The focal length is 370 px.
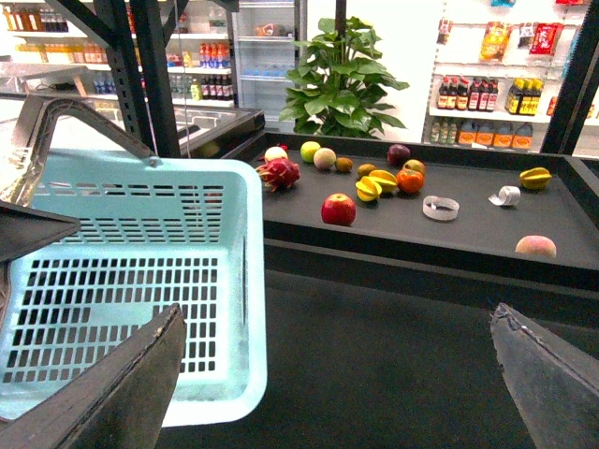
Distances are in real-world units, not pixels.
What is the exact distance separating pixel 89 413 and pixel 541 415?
9.1 cm

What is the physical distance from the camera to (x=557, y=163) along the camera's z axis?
1321 mm

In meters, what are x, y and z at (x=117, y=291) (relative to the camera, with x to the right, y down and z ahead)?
(-0.262, 0.090, 0.532)

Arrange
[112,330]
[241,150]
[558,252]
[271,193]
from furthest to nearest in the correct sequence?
[241,150]
[271,193]
[558,252]
[112,330]

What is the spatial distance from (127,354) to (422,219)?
3.448ft

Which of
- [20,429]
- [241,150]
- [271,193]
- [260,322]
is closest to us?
[20,429]

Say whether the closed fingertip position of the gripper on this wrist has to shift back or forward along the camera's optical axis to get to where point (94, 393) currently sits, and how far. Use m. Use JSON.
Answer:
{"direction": "back", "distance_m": 0.035}

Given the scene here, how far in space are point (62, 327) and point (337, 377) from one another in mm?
408

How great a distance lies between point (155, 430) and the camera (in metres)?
0.087

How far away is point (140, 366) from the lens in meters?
0.076

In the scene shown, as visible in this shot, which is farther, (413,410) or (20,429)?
(413,410)

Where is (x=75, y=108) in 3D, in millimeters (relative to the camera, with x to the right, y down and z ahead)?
(-199, -107, 328)

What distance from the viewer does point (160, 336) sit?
8.3 cm

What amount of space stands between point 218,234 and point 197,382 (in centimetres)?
20.0

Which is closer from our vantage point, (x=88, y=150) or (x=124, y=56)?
(x=88, y=150)

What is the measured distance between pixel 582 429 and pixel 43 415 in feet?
0.316

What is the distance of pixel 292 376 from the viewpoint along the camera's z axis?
605 mm

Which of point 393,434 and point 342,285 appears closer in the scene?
point 393,434

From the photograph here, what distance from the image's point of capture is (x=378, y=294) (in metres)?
0.774

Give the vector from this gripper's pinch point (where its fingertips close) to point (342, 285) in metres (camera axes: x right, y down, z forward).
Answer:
(0.082, 0.099, 0.699)

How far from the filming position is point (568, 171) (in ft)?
4.084

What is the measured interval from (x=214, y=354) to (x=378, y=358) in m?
0.287

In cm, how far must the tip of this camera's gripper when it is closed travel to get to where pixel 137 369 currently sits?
4.8

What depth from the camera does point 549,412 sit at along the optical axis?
7.8 centimetres

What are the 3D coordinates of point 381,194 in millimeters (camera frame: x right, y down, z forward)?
(263, -113, 1204)

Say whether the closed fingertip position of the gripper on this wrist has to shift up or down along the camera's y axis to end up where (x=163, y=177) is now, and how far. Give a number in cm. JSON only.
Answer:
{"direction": "up", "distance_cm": 8.4}

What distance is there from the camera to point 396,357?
2.079ft
